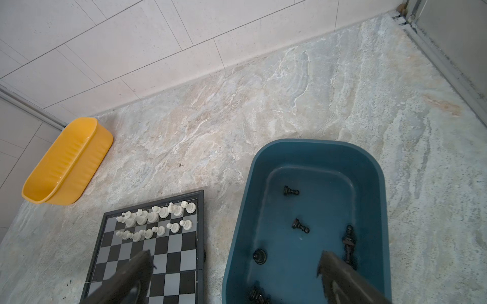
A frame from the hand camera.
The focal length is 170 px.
How far are the pincers' tips from the black chessman at (296, 225)?
A: 29cm B: 19cm C: 13cm
-> B
Horizontally speaking, is the board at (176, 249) right of the tool tip?
A: Yes B: No
-> B
How far would my fingertips travel in a straight line to get to the blue tray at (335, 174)?
A: 25cm B: 14cm C: 8cm D: 45cm
-> A
How far to go forward till I'm level with the board?
A: 21cm B: 14cm
-> B
Ignoring left-right and up-down, how far ahead of the fingers along the gripper's axis is the pawn at (171, 226)?
A: 7cm B: 10cm C: 26cm D: 16cm
-> D
Work out how far left or right the pawn at (171, 226) is from the claw.
A: left 11cm B: right 11cm
-> A
